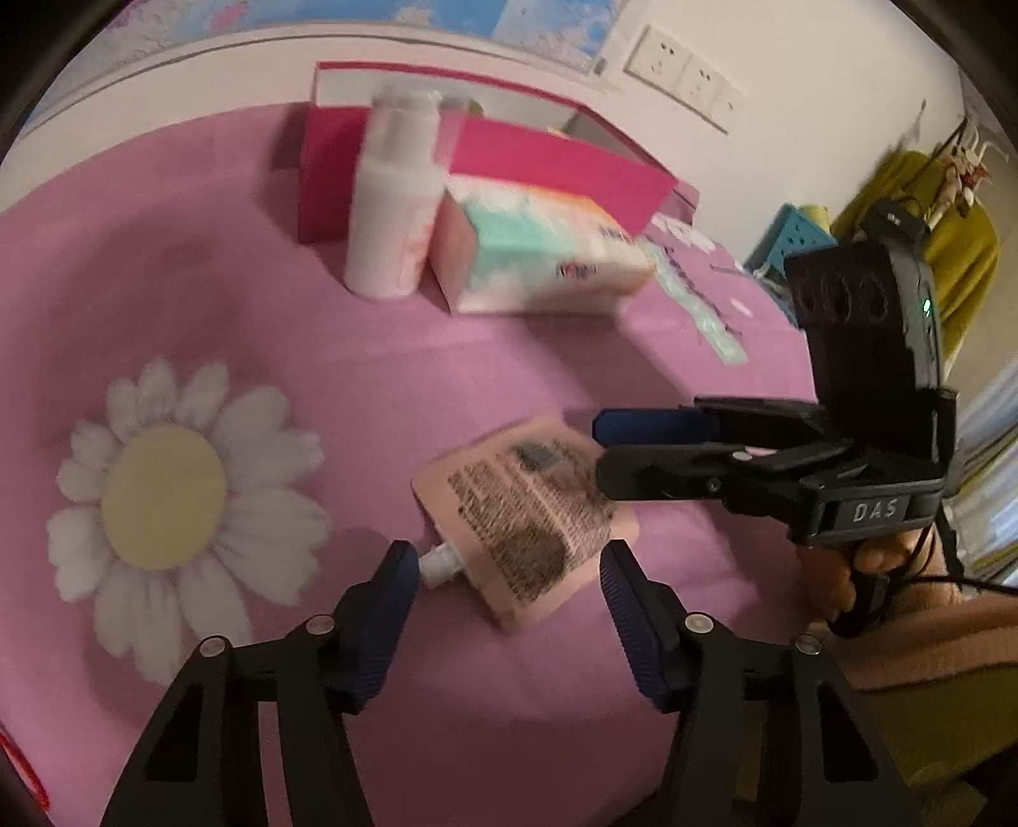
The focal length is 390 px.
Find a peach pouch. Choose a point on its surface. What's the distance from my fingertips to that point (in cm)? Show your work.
Where the fingertips would meet: at (509, 546), depth ≈ 13.1 cm
Peach pouch: at (521, 515), depth ≈ 14.2 cm
Forward = object depth - fingertip depth = 14.2 - 13.1 = 1.1 cm
Right of the fingertips ≈ 0.4 cm
Down from the fingertips ≈ -0.9 cm
Distance = √(forward² + right² + down²) = √(1.1² + 0.4² + (-0.9)²) = 1.5 cm
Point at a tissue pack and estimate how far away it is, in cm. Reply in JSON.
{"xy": [510, 248], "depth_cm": 17.1}
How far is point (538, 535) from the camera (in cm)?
14.0
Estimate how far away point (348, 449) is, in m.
0.15
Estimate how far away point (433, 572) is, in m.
0.13
